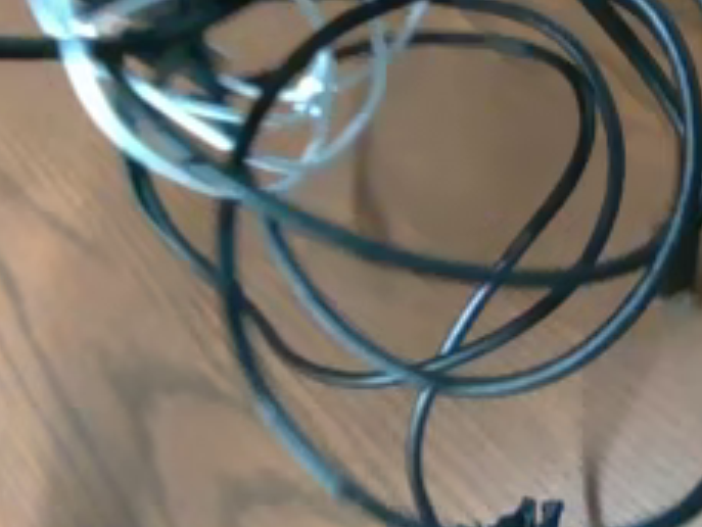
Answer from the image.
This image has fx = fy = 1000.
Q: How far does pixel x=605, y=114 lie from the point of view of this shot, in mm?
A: 345 mm
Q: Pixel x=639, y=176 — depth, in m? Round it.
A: 0.34 m
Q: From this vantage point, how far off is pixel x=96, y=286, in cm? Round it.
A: 53 cm
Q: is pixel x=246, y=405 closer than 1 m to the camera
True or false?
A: True
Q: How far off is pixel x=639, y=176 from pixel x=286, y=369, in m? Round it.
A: 0.17 m
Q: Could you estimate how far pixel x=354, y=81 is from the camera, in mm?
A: 443 mm
